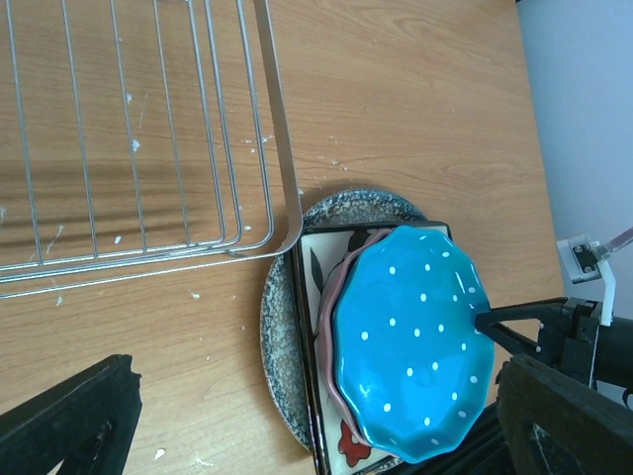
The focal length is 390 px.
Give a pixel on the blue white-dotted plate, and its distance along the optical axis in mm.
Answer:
(415, 335), 346 mm

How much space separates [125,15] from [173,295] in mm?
222

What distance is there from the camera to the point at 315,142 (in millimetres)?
393

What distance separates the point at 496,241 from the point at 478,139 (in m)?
0.15

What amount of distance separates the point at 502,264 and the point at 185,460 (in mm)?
489

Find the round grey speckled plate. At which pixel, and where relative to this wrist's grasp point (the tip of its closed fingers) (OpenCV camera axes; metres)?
(278,317), offset (-0.031, 0.032, 0.234)

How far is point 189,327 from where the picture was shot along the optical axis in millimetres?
298

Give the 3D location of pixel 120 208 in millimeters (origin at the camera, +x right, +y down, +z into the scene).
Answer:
(-141, -22, 280)

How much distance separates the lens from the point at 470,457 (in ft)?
1.48

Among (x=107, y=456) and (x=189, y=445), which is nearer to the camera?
(x=107, y=456)

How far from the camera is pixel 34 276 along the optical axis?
9.25 inches

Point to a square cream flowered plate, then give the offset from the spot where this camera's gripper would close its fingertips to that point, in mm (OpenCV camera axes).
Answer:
(316, 278), offset (2, -1, 233)

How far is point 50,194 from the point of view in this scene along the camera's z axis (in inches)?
10.11

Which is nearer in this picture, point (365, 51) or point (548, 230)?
point (365, 51)

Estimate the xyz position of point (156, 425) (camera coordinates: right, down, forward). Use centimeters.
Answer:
(-11.3, 13.4, 27.6)

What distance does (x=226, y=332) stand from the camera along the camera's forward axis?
0.32 m

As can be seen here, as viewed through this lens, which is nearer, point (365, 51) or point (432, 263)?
point (432, 263)

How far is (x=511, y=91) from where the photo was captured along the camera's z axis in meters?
0.65

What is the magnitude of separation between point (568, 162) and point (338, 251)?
582mm

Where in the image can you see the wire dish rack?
(280, 129)

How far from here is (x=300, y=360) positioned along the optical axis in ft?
1.12
